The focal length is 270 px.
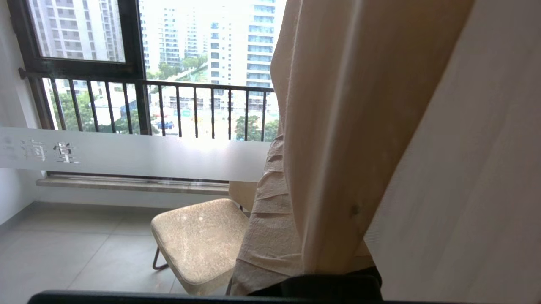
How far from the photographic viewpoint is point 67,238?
180.7 cm

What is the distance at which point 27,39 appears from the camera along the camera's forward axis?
1.677 meters

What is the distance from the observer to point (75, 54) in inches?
67.78

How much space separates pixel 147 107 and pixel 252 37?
2.823 feet

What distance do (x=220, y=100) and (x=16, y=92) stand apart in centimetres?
131.1

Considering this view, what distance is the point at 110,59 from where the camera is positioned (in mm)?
1740

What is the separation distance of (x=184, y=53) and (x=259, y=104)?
1.912 ft

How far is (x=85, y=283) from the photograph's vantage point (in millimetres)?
1525

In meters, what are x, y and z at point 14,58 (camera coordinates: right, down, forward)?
(-1.635, -0.630, 1.694)

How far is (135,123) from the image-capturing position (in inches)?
74.74

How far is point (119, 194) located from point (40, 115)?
0.751m

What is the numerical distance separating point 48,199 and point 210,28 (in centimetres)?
166.7

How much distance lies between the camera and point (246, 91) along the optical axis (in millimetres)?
1840

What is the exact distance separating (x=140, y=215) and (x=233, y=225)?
931 mm

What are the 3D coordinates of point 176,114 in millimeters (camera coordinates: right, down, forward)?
(-677, -295, 1880)

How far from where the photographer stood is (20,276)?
1.550m

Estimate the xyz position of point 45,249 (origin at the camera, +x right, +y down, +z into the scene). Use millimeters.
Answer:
(-1456, 588, 1720)

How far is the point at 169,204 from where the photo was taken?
76.95 inches
